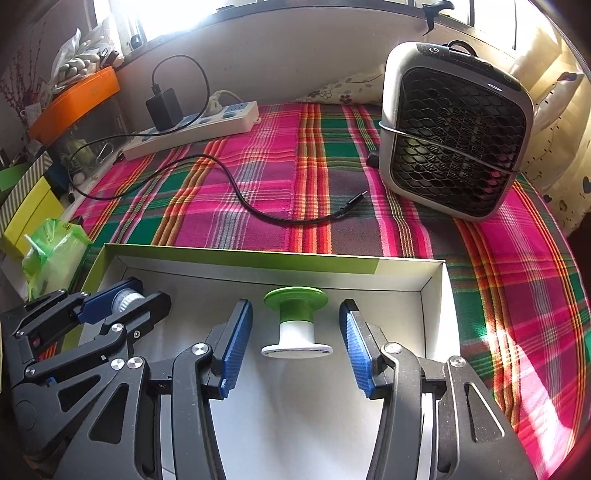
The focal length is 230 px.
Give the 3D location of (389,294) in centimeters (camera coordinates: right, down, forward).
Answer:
(5.8, 2.8, 12.8)

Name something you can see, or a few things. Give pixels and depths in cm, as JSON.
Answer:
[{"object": "plaid-covered counter", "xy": [280, 199], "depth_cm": 19.2}, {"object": "shallow white box", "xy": [436, 295], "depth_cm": 10.6}]

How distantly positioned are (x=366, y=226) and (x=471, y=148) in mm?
101

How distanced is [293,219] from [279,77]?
347mm

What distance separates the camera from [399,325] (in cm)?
11.7

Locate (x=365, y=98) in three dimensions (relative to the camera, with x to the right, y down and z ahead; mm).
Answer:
(118, -246, 303)

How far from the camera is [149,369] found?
0.214ft

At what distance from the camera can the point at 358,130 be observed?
0.860 ft

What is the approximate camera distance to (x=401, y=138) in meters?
0.135

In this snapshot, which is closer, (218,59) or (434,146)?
(434,146)

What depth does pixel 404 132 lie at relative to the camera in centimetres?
13.0

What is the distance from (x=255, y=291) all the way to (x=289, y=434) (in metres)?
0.089

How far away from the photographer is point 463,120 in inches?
3.87

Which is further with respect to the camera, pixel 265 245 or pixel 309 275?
pixel 265 245

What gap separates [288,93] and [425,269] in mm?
415

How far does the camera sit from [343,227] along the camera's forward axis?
165 mm

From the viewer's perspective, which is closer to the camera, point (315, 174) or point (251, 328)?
point (251, 328)

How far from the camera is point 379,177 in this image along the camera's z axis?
0.197 m
